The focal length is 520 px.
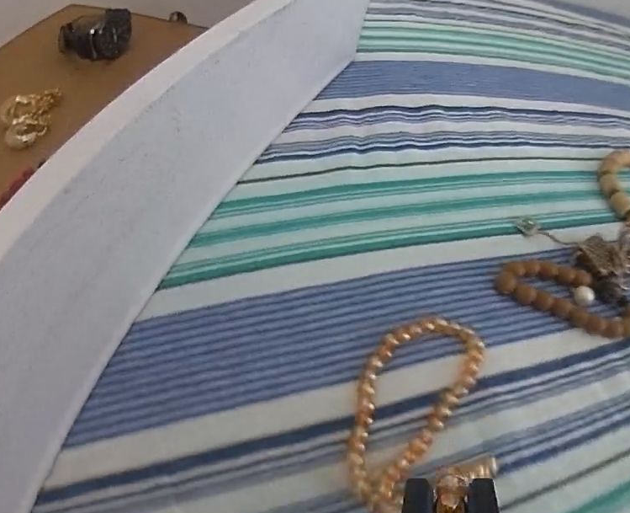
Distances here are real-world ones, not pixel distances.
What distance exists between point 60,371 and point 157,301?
6.7 cm

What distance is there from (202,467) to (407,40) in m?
0.383

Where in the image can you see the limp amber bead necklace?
(416, 395)

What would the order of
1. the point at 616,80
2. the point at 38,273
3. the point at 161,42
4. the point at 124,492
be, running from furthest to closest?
the point at 616,80 > the point at 161,42 > the point at 124,492 > the point at 38,273

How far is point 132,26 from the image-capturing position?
408 millimetres

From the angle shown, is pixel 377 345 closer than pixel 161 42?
Yes

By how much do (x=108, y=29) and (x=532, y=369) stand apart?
37.8 cm

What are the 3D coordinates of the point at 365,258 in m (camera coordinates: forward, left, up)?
(0.269, -0.026, -0.001)

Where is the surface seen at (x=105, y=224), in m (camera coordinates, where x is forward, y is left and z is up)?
(0.187, 0.080, 0.015)

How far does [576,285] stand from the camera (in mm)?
271

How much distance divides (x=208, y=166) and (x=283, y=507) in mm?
161

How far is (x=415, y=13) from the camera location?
47.4 cm

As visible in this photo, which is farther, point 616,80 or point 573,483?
point 616,80

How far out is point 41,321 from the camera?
165 millimetres

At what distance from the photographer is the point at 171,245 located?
0.815 ft

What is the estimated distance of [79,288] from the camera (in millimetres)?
184

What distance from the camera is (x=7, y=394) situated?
0.154 m

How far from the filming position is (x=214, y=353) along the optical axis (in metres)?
0.228

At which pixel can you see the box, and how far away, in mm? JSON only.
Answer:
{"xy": [113, 210], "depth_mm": 189}
